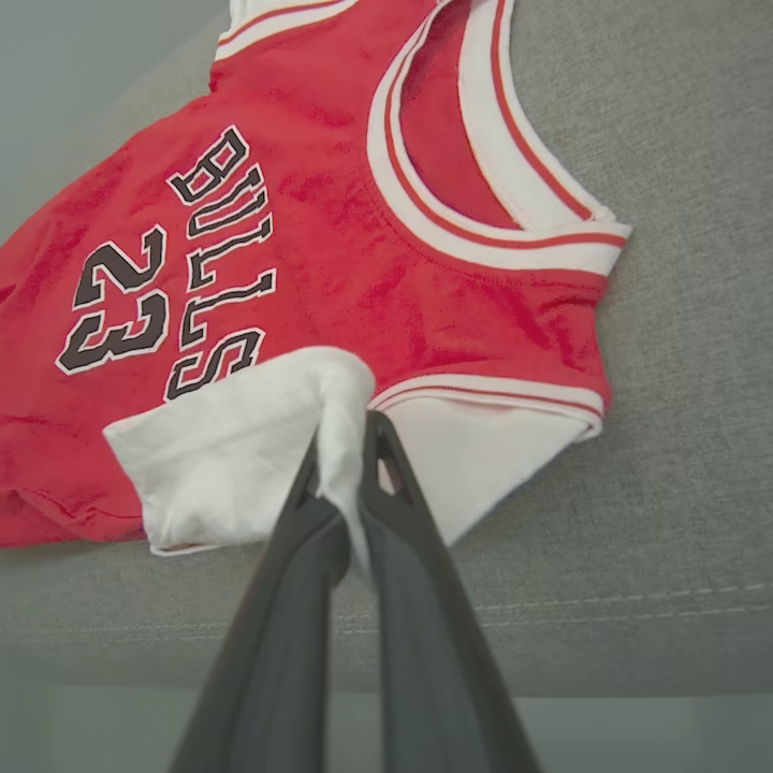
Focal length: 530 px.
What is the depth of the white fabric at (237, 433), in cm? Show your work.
True size ≈ 5.3 cm
Endpoints: (233, 544), (240, 371)
Apparent size = √((240 - 233)² + (544 - 371)²) = 173 px
Distance = focal length × true size / apparent size = 530 × 5.3 / 173 = 16.2 cm
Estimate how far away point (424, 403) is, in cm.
17.3
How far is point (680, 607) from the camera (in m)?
0.152
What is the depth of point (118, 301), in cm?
32.1
